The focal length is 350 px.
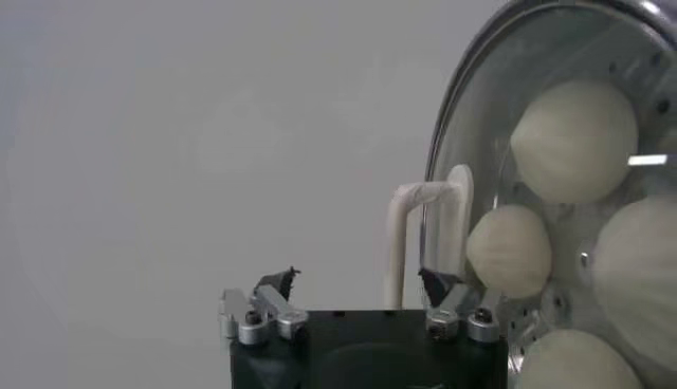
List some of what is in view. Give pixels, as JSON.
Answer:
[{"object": "clear glass cover", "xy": [497, 65]}]

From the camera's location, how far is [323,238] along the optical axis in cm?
51.6

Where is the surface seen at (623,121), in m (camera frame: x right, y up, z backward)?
(0.163, 0.043, -0.198)

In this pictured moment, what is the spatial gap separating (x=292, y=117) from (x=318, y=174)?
0.092 meters

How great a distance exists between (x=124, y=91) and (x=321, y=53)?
285 mm

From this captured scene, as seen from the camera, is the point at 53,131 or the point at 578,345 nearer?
the point at 578,345

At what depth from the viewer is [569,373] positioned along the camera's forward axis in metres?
0.205

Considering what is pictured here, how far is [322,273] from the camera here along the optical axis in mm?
517

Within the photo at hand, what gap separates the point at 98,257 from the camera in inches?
19.08

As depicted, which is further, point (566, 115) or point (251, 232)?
point (251, 232)

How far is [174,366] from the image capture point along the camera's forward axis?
497mm

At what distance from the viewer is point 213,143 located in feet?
1.646

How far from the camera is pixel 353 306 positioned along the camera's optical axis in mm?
522

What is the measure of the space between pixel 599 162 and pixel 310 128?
1.228 ft

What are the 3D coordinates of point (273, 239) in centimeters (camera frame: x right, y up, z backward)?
(-9.8, -6.4, -51.0)

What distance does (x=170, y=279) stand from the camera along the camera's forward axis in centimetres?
49.7

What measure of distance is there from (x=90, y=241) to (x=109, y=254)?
0.031 meters

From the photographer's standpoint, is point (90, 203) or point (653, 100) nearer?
point (653, 100)
